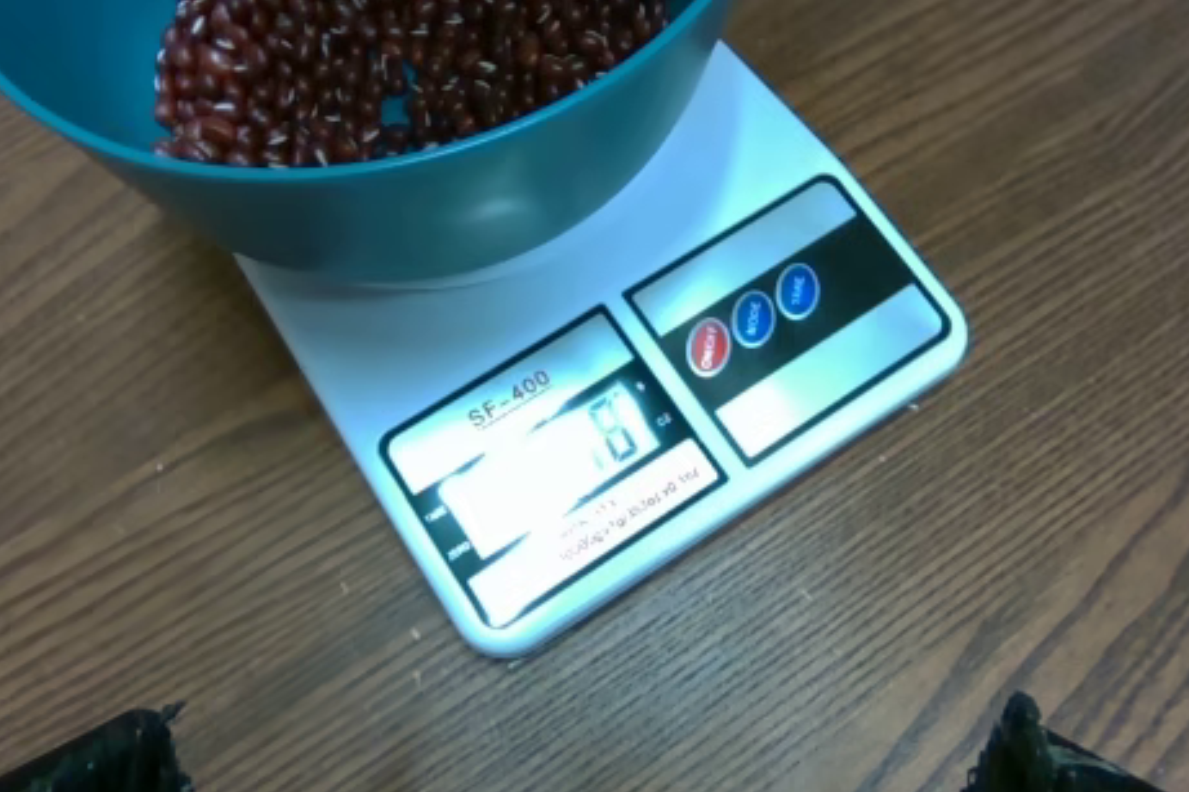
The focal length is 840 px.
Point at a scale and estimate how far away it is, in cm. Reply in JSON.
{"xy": [579, 396], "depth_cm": 20.9}
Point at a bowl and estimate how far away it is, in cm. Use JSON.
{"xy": [424, 215], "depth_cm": 15.2}
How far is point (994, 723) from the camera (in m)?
0.195
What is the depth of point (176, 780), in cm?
9.6
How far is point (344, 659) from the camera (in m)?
0.208
